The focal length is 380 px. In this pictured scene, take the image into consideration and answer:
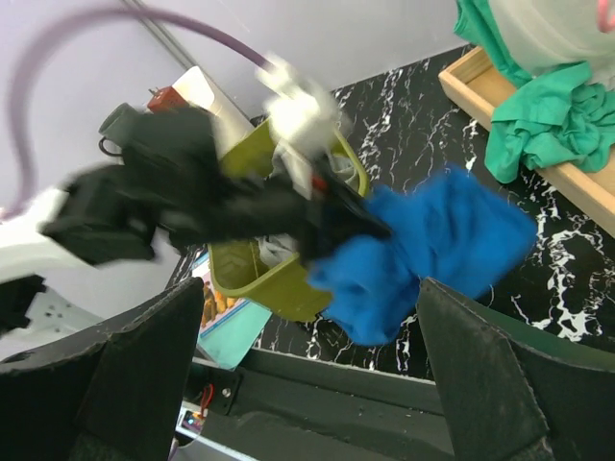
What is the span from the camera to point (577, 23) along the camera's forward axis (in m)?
0.424

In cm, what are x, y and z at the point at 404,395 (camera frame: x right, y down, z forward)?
(12.1, 20.9, 48.7)

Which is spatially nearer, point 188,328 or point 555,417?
point 555,417

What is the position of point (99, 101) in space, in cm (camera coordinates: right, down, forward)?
(-49.6, -31.2, 87.2)

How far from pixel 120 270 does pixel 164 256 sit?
0.118 meters

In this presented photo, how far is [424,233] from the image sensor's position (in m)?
0.342

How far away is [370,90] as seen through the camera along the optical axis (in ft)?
3.006

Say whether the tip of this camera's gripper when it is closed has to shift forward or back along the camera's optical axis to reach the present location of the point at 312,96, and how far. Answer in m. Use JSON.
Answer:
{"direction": "forward", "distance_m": 0.111}

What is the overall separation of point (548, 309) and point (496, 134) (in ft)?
0.906

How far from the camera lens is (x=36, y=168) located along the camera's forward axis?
30.08 inches

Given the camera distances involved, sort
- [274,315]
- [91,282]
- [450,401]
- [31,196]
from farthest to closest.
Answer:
[91,282] → [31,196] → [274,315] → [450,401]

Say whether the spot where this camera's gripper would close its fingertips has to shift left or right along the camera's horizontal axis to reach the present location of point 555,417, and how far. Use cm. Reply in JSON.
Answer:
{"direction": "right", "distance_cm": 4.4}

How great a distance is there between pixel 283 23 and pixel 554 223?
0.737m

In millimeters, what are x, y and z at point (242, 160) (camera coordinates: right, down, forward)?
(-142, -152, 777)

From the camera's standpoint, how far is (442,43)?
2.702 feet

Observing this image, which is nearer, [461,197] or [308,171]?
[308,171]

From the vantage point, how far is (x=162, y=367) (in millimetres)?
110

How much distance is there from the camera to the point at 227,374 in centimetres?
66.7

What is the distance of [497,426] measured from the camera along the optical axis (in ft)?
0.278

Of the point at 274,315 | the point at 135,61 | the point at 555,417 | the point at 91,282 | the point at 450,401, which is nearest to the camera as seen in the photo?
the point at 555,417

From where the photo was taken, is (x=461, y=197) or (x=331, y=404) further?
(x=331, y=404)

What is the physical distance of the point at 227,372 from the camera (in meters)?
0.671

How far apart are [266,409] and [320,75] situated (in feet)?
2.663

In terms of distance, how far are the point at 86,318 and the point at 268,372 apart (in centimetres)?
28.9

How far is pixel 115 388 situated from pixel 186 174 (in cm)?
19.3

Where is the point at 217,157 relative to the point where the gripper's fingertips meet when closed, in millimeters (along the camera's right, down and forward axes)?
(-66, -76, 123)

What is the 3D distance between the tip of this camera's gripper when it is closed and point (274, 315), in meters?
0.560
